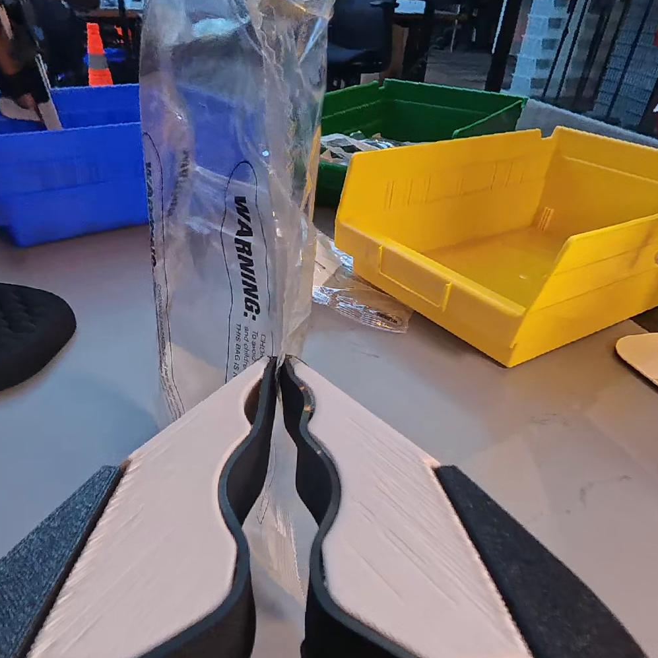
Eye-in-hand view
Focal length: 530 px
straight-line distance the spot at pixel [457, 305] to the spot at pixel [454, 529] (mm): 332
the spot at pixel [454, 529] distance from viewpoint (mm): 80
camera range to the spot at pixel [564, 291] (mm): 373
